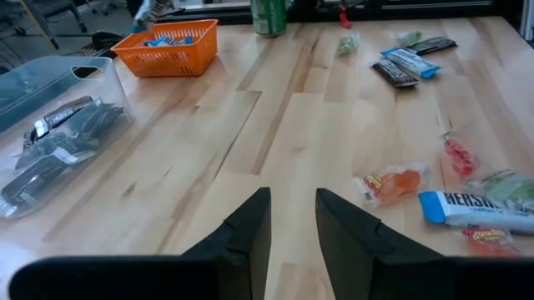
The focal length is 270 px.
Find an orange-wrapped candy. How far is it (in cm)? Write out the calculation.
Pixel: (395, 182)
Edges: (388, 166), (401, 198)
Span in pixels = √((401 − 388)² + (198 − 166)²) = 35 px
Real span ≈ 2.9 cm
Depth = focal length × real span ÷ span in pixels = 270 × 2.9 ÷ 35 = 22.4 cm
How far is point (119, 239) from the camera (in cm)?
23.3
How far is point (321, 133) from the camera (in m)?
0.30
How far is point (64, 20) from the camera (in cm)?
407.8
